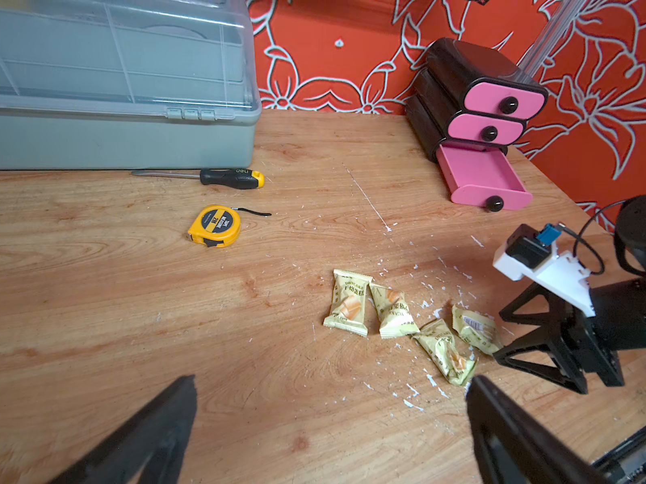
What's the range from the camera to the spot at <176, 178>?

0.432 metres

camera to the spot at <118, 374> distance pls

0.269 metres

What is the depth value of the spot at <552, 380>?

0.283 metres

Based on this photo, what's the distance between the spot at <241, 169> and the spot at <176, 178>?

0.100 metres

Let me know the depth of the spot at <241, 169>.

0.461 metres

The spot at <295, 372> to the spot at <552, 380>, how far?

0.270 metres

What's the camera's distance to the spot at <295, 372>?

0.300 metres

